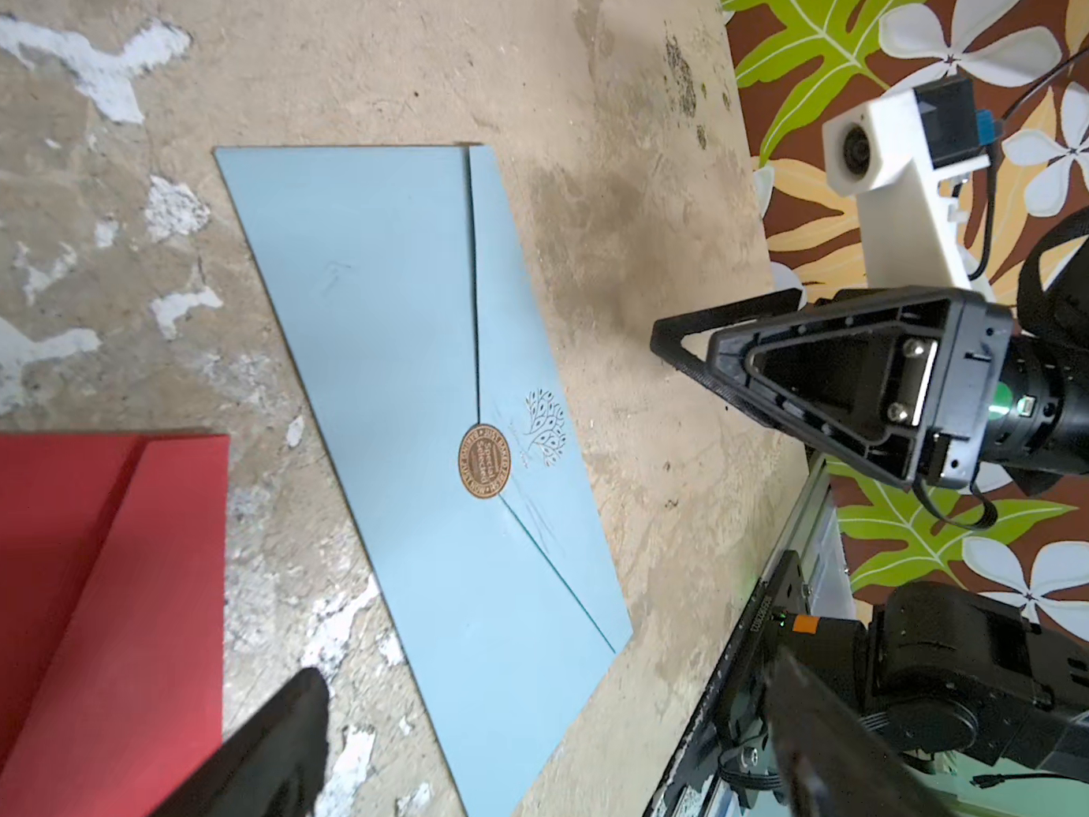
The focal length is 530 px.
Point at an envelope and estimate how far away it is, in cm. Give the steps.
Location: (381, 231)
Edge pixels: (352, 148), (570, 723)
Size in pixels = √((570 - 352)² + (723 - 148)²) = 615 px
Real size ≈ 22.2 cm
Distance from the camera = focal length · real size / size in pixels = 530 · 22.2 / 615 = 19.1 cm
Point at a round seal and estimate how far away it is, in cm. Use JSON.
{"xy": [486, 451], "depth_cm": 20.4}
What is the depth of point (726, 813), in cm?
32.1
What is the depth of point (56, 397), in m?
0.110
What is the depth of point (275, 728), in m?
0.077
